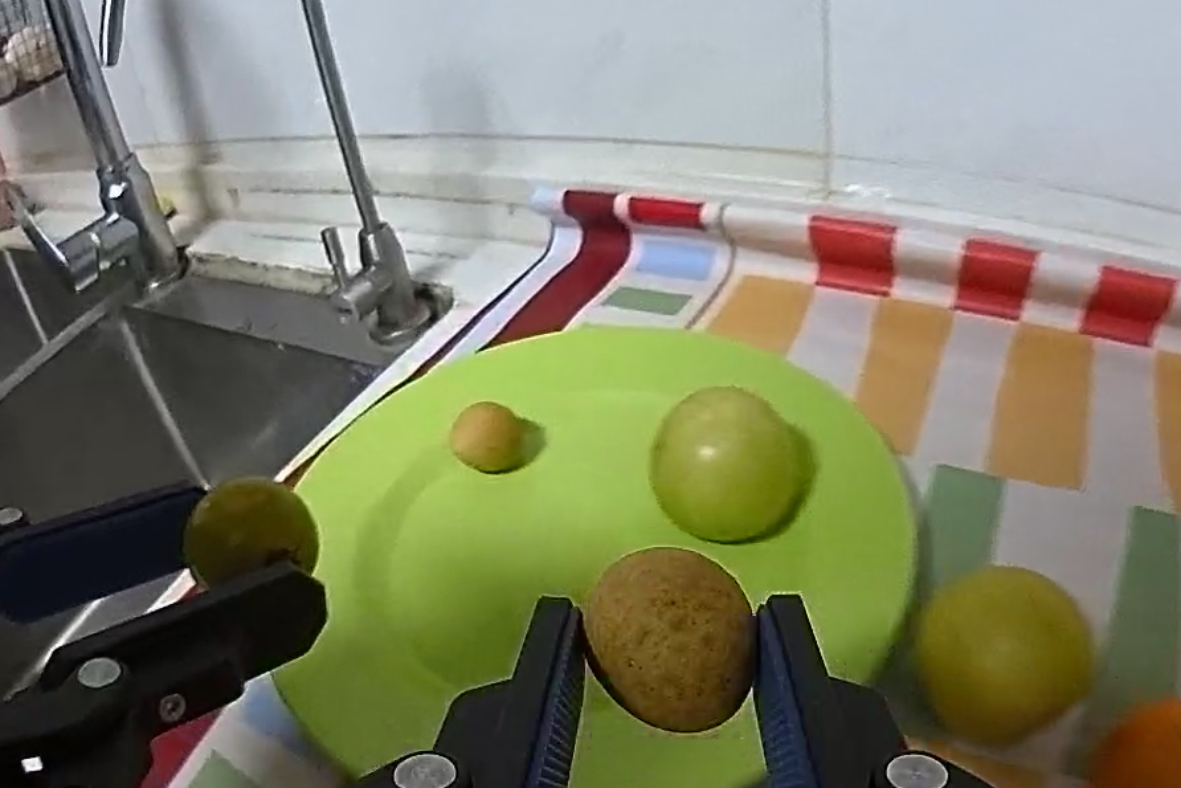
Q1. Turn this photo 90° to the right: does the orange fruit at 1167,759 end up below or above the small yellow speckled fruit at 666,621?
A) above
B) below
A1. B) below

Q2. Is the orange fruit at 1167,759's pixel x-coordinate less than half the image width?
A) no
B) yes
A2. A) no

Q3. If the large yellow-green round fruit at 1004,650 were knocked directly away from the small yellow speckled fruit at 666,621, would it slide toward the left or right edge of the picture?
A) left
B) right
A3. B) right

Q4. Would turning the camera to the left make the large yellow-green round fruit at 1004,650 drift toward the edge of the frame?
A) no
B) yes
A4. B) yes

